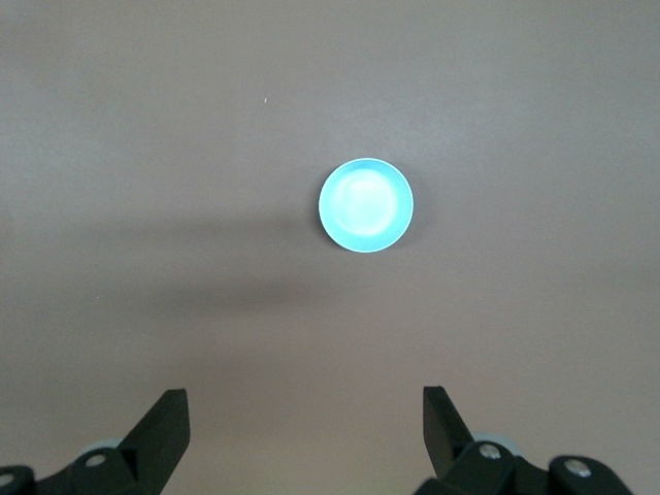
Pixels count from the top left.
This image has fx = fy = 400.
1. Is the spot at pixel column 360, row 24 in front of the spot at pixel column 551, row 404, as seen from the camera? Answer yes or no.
Yes
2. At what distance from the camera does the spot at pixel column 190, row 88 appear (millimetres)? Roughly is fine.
521
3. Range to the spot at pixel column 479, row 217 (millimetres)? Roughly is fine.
549
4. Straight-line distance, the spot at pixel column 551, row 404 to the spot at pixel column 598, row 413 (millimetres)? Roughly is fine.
75
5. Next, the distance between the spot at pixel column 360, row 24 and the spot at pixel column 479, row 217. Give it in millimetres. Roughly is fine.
297
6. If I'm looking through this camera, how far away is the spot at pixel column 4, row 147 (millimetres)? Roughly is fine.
537
